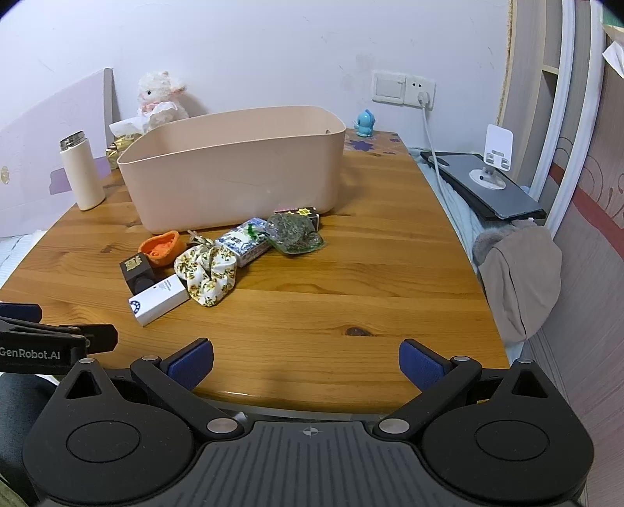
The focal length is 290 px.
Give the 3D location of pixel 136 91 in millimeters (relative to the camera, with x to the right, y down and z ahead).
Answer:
(-526, -556, 642)

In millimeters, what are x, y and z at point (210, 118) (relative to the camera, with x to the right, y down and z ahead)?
(-167, -263, 424)

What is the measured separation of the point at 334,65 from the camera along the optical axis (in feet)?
2.004

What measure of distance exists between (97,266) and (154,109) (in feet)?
1.626

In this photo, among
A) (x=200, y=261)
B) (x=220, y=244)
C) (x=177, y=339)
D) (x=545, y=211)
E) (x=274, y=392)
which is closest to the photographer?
(x=274, y=392)

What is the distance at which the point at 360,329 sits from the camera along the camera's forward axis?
0.254 metres

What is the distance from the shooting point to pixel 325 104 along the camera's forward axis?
2.258 ft

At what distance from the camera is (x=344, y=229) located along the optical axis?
36.4 centimetres

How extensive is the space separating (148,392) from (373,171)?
515 millimetres

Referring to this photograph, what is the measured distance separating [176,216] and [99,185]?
0.286m

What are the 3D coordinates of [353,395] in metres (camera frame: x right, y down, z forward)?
(0.033, 0.092, 0.207)

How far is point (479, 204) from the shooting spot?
533 millimetres

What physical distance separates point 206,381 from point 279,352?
0.066 m

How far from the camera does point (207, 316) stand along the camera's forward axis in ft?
0.868

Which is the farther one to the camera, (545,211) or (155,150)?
(545,211)

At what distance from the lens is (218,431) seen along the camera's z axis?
5.5cm

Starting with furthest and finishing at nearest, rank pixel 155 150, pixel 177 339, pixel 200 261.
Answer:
pixel 155 150, pixel 200 261, pixel 177 339

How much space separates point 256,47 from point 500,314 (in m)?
0.837

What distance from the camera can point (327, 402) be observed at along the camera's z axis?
20.3 cm

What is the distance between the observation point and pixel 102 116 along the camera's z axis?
2.032 feet

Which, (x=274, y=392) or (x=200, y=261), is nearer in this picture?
(x=274, y=392)

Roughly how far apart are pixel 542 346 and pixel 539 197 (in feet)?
1.255
